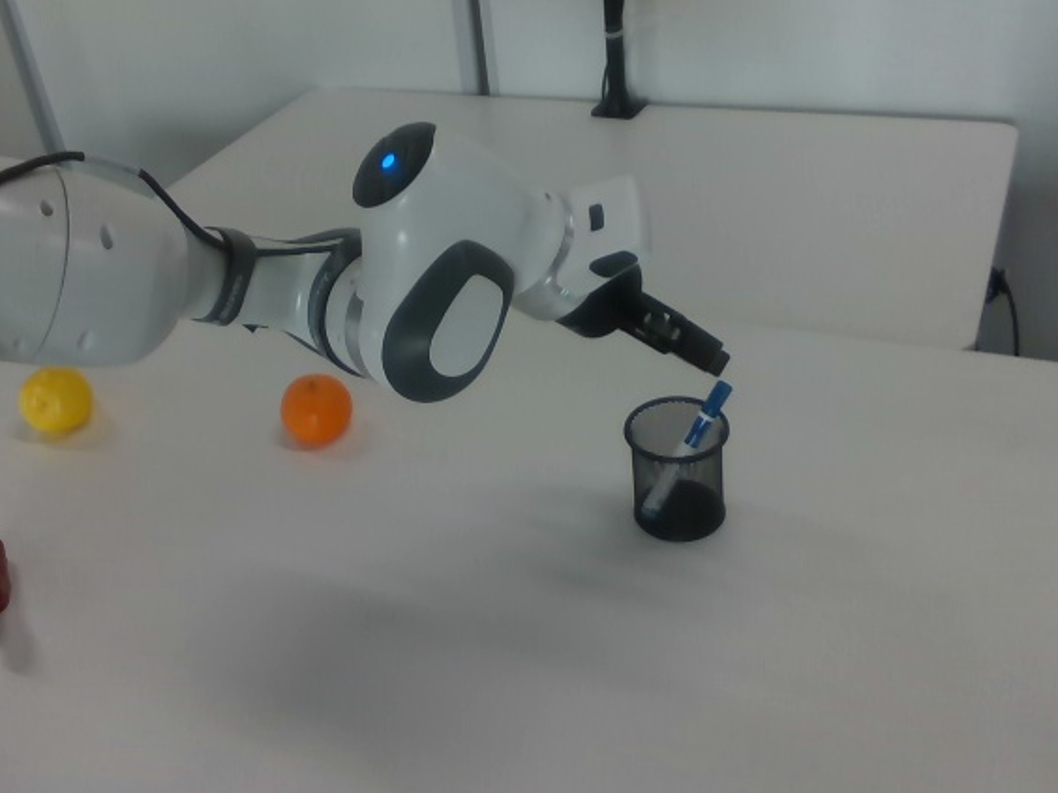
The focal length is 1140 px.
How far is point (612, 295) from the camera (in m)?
0.84
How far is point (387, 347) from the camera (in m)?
0.73
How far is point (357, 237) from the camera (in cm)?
83.3
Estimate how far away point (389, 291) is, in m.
0.73
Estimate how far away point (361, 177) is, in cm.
74.9
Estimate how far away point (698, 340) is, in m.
0.86
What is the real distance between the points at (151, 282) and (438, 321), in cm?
19.3
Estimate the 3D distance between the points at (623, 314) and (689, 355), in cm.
6.1
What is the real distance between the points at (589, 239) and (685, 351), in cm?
13.2
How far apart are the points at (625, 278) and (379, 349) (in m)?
0.21
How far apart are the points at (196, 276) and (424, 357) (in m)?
0.16
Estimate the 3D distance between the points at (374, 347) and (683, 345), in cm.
25.2
